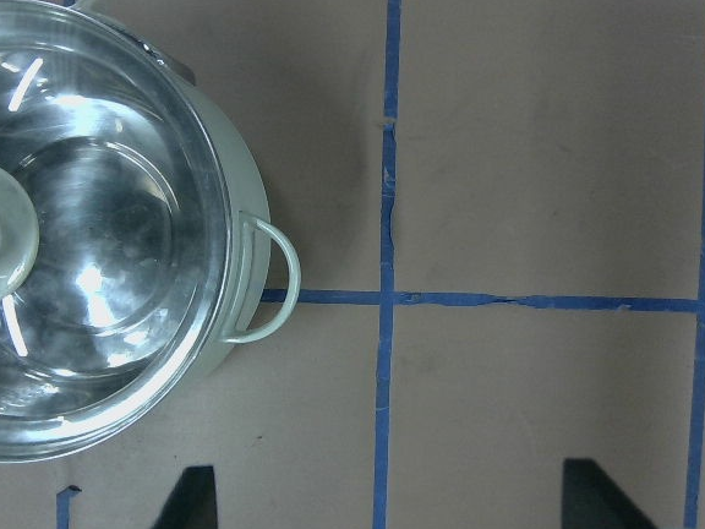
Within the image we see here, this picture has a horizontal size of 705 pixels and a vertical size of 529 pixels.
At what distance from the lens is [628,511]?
11.7 centimetres

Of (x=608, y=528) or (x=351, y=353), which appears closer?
(x=608, y=528)

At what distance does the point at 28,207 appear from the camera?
0.260 meters

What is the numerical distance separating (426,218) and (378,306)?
74 millimetres

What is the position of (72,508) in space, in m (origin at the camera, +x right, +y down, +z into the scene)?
(-0.216, 0.189, 0.433)

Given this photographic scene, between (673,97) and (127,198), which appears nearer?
(127,198)

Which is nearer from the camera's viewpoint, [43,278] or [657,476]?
[43,278]

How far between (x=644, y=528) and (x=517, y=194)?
0.329 metres

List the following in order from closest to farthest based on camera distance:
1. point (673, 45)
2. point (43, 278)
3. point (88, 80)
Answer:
point (88, 80) < point (43, 278) < point (673, 45)

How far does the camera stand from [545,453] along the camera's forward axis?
42.5 centimetres

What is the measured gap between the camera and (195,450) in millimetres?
430

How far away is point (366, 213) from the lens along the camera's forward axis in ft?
1.378

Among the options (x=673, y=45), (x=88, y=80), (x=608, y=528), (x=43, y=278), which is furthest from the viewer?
(x=673, y=45)

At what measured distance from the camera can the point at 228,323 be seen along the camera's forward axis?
0.324 meters

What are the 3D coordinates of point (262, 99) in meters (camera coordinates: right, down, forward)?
(-0.066, -0.122, 0.418)

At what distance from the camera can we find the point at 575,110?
0.414m

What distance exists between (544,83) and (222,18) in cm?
24.1

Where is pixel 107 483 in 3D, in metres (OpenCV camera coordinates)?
(-0.188, 0.168, 0.432)

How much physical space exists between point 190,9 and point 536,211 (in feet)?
0.970

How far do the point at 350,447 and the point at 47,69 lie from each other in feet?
1.056

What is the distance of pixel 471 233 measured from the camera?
419 mm

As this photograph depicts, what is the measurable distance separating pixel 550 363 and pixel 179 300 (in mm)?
270

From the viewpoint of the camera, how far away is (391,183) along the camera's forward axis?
0.419 metres
